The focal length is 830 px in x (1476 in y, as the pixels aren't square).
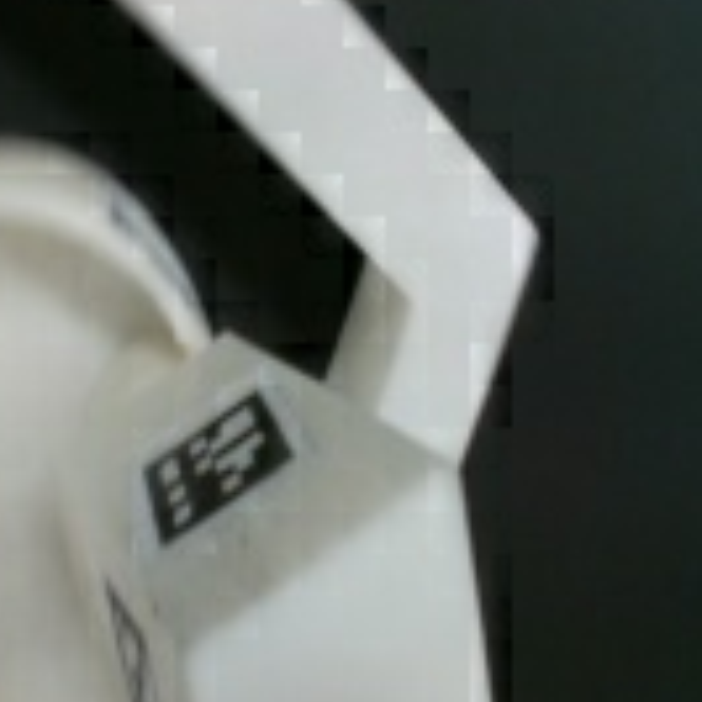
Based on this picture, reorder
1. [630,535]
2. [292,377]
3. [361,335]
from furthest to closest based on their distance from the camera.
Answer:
1. [630,535]
2. [361,335]
3. [292,377]

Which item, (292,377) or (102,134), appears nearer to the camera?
(292,377)

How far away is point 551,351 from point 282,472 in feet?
0.386

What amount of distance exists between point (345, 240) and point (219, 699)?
0.108 m

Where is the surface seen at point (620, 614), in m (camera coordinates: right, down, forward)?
(0.072, 0.040, 0.233)

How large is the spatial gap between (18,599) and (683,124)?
0.560 ft

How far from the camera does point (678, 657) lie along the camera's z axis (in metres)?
0.241

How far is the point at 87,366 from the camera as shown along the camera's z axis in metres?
0.173

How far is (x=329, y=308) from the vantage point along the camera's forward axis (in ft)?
0.641

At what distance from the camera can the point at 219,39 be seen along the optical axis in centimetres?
15.0

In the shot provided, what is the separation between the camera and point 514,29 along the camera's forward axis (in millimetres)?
200

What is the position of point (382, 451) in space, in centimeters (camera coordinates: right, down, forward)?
(0.4, 0.7, 10.9)

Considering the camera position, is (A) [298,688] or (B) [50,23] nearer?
(A) [298,688]

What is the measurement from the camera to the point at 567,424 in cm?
21.9

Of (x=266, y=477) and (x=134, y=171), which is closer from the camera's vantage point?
(x=266, y=477)

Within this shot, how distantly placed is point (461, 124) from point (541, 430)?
50 millimetres

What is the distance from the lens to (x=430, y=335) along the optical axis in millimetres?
171

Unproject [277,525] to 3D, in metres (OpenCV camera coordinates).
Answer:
(-0.009, 0.012, 0.105)

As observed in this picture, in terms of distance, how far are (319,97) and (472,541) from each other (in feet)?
0.287

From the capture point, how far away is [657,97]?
0.214 m

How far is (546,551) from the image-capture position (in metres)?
0.223

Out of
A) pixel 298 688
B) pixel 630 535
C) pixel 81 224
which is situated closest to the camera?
pixel 298 688
